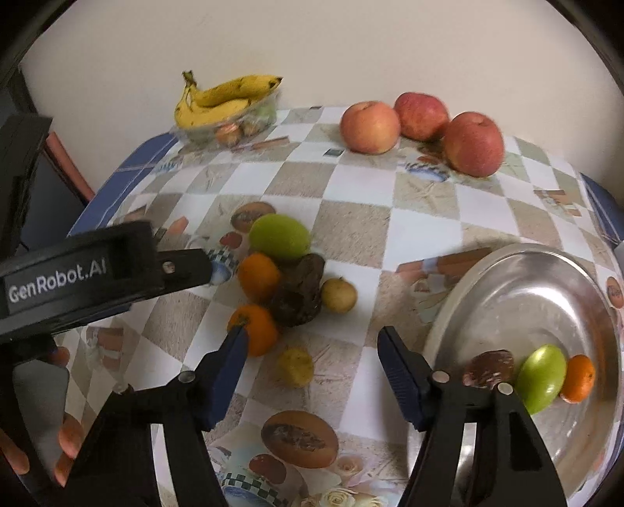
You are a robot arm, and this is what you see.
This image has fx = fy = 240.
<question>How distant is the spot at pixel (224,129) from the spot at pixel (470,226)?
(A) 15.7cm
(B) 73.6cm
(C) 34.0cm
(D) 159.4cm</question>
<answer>(C) 34.0cm</answer>
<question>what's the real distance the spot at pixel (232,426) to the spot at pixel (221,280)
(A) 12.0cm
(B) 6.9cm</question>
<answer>(A) 12.0cm</answer>
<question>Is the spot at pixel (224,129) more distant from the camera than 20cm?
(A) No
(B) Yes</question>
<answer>(B) Yes</answer>
